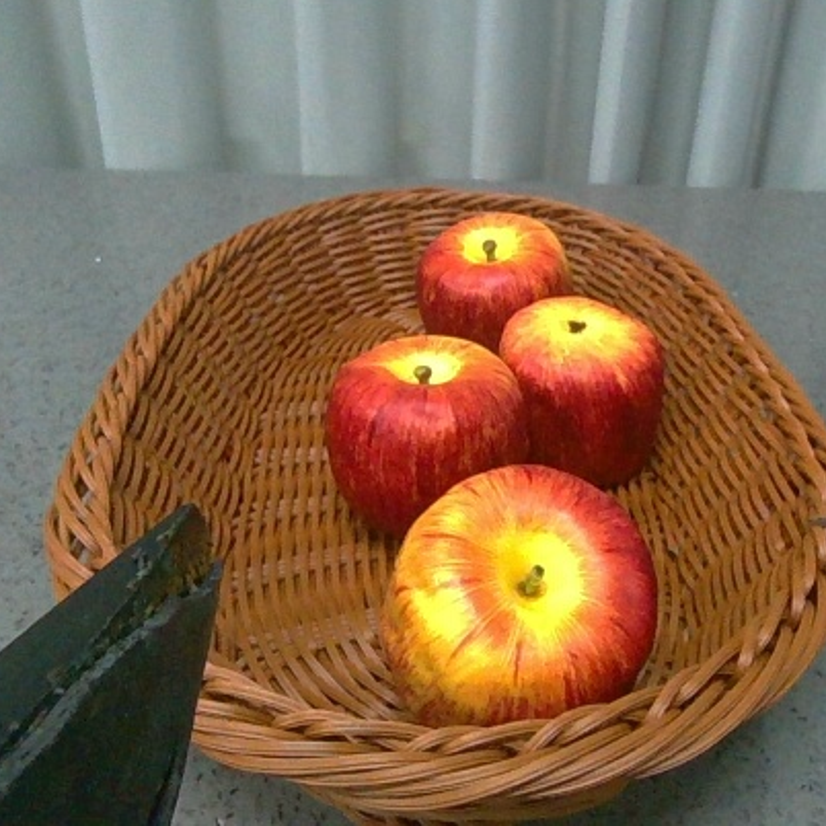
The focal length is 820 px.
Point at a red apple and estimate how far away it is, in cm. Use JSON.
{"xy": [426, 409], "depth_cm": 25.9}
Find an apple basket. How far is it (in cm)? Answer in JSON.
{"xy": [206, 416], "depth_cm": 32.2}
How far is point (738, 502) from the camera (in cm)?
27.5
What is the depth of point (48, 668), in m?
0.071
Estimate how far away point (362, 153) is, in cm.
68.7
